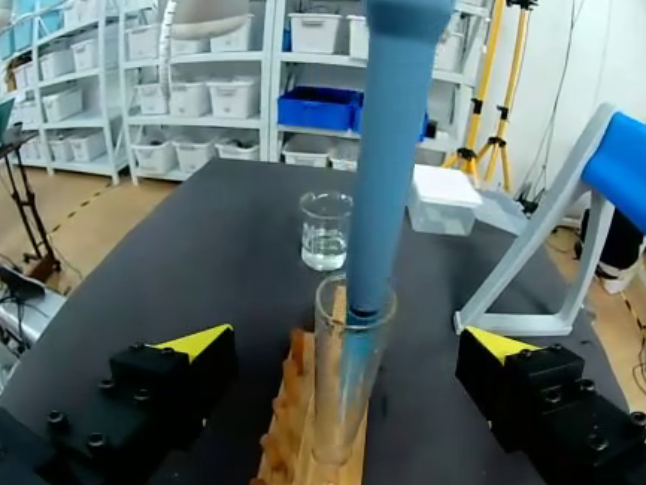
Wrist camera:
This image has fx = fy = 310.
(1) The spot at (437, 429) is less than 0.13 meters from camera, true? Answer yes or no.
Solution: No
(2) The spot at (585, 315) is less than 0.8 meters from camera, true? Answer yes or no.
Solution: Yes
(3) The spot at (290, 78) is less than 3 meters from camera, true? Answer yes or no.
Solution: Yes
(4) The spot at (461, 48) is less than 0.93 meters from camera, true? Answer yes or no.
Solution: No
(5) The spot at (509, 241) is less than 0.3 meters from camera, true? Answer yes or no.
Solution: No
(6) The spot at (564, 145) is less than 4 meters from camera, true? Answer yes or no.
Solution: Yes
